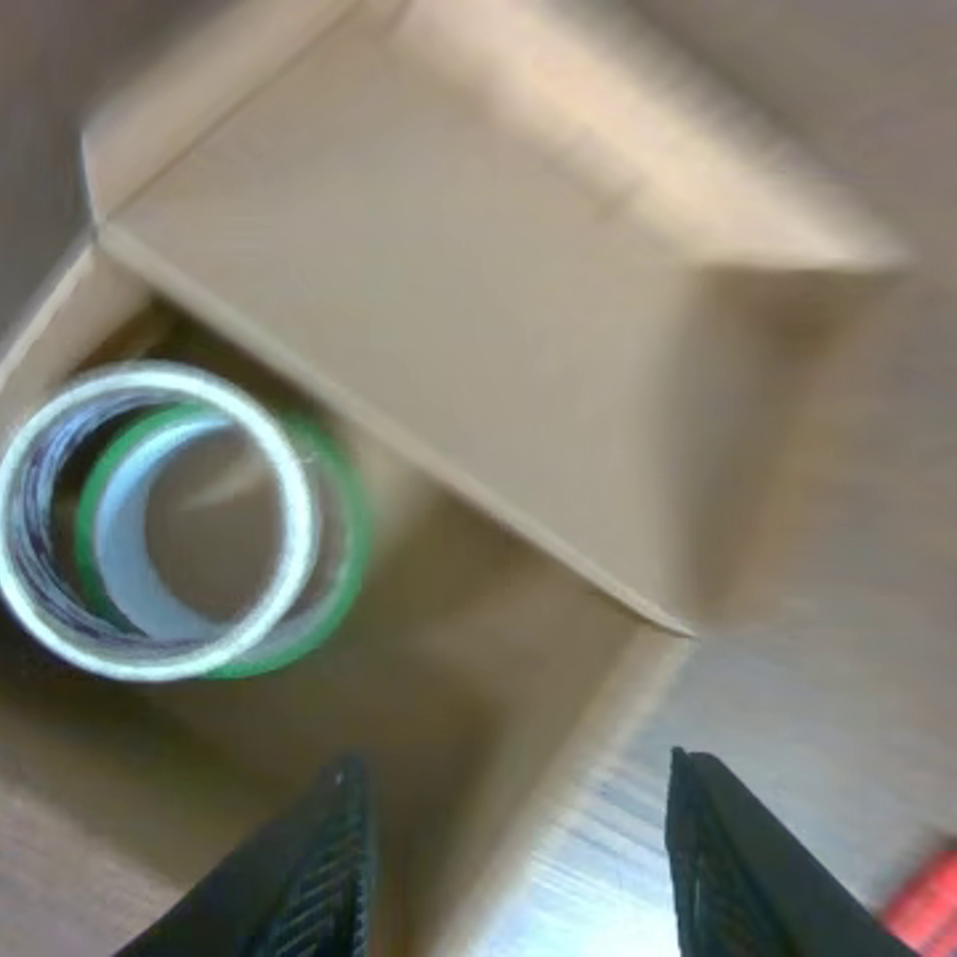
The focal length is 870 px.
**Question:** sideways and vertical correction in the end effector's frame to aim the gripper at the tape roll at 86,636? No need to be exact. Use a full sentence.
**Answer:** It's 130 mm left and 77 mm down in the gripper's frame.

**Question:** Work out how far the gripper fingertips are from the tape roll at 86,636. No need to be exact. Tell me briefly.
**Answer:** Approximately 204 mm.

